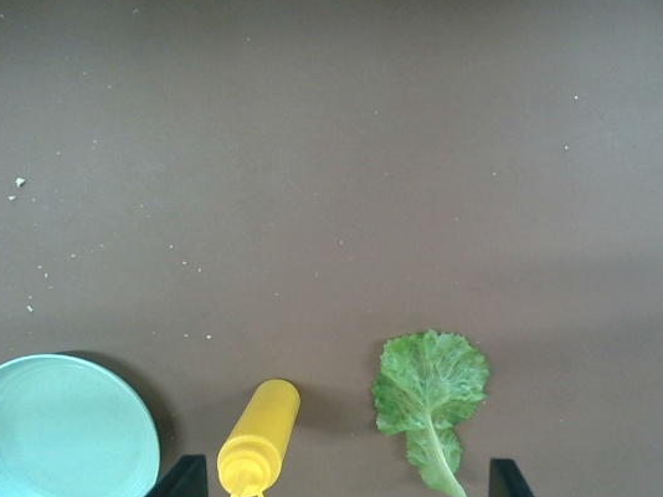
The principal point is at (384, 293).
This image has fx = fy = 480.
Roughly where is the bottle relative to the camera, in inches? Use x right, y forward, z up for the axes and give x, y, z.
(-3.8, 13.9, -4.4)

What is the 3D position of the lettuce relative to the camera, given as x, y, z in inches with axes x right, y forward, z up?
(1.9, 18.8, -3.3)

